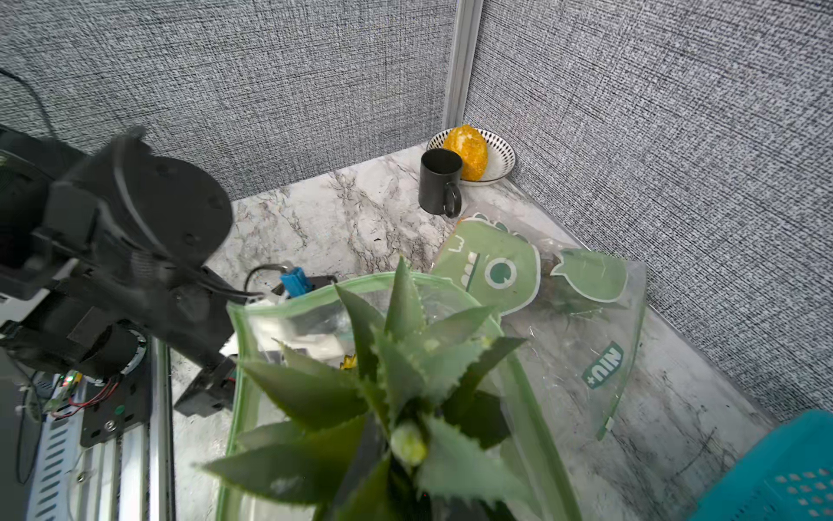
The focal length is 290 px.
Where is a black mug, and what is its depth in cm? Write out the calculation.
Pixel: (441, 165)
Edges: (419, 182), (458, 183)
Apparent span = √((458 − 419)² + (183 − 182)²) = 39 px
Real span ≈ 7.7 cm
Distance from the camera = focal length × real span / apparent span = 290 × 7.7 / 39 = 57.3 cm
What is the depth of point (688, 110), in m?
0.41
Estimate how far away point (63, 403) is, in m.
0.38
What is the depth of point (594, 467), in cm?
36.3
